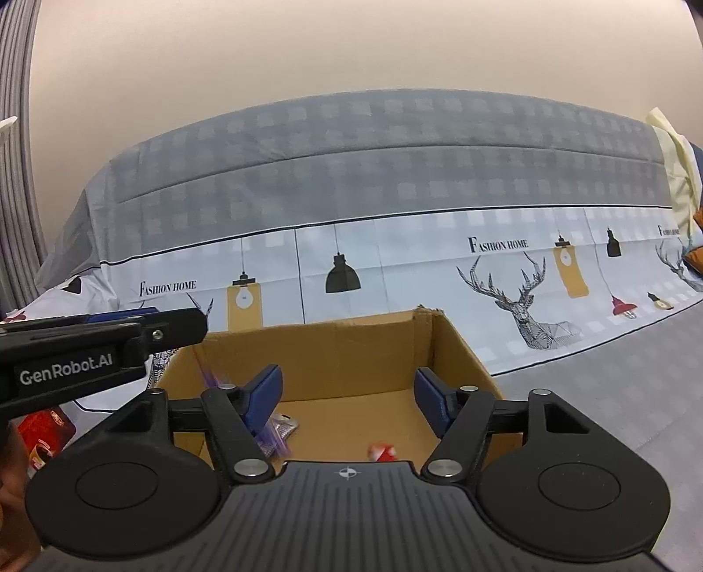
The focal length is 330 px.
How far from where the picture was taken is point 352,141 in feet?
1.842

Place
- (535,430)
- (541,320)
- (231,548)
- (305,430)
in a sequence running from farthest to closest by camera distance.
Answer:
(541,320)
(305,430)
(535,430)
(231,548)

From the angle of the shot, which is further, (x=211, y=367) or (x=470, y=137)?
(x=470, y=137)

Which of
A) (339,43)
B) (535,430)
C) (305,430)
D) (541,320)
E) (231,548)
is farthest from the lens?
(339,43)

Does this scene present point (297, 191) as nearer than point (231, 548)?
No

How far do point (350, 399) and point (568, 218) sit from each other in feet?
1.931

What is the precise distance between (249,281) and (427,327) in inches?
13.03

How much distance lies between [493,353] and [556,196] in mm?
391

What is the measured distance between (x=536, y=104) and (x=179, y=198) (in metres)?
0.787

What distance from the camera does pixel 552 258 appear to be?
1.857ft

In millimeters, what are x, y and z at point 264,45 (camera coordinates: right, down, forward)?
(-206, -604, 609)

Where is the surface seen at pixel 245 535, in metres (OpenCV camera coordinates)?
(-0.016, 0.037, 0.039)

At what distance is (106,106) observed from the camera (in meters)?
0.615

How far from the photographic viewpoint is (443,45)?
24.36 inches

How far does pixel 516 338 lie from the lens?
49.0 cm

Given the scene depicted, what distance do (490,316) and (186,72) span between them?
888 mm

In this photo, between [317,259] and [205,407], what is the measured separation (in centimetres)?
48.8

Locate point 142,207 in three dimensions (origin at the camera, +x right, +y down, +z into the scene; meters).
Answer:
(-0.424, -0.178, 0.560)

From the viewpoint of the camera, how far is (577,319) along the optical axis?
502 millimetres

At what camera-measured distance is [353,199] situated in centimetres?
57.2

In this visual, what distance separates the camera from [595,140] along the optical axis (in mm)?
567

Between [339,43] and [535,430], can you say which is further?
[339,43]

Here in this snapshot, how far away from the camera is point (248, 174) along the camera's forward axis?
562mm
